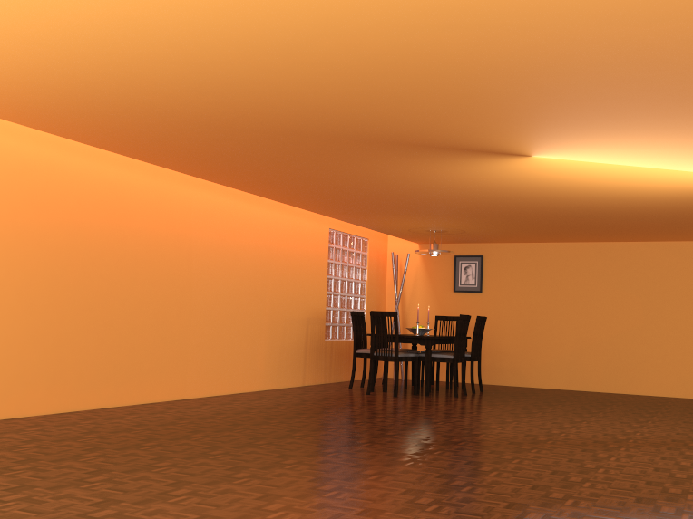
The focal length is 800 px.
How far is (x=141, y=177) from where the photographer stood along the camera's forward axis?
609cm

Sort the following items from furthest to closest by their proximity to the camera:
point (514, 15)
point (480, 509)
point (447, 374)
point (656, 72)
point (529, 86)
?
point (447, 374)
point (529, 86)
point (656, 72)
point (480, 509)
point (514, 15)

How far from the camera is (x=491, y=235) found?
905cm

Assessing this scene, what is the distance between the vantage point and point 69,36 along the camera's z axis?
3.06 m

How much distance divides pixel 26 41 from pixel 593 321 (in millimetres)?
7465

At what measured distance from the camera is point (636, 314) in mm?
9007

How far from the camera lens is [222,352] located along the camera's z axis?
7.04 m

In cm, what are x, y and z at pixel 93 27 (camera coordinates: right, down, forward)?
(-92, -85, 296)

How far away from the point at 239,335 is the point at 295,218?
1.51 metres

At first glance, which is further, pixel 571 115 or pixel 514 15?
pixel 571 115

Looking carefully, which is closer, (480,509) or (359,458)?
(480,509)

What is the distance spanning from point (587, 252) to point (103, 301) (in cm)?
578

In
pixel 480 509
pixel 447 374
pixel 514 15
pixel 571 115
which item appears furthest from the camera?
pixel 447 374

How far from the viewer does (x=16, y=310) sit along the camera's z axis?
5.01 metres

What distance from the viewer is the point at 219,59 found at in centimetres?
326

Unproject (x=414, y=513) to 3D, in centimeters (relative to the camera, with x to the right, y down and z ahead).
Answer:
(24, 91, 286)

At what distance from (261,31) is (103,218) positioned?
3.17 meters

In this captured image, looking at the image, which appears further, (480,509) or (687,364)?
(687,364)

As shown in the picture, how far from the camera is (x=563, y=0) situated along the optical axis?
2562 mm

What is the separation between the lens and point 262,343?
7631 millimetres

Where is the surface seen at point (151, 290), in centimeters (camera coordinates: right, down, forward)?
(-150, 24, 617)

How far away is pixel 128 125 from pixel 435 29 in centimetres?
220

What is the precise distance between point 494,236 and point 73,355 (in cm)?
517
